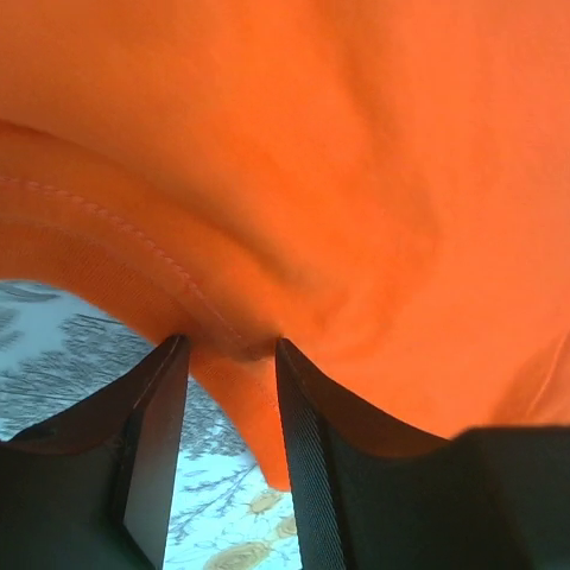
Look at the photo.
Q: How far back from the lens is the hem at x=227, y=344, in cm? Return JSON.
A: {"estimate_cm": 15.2}
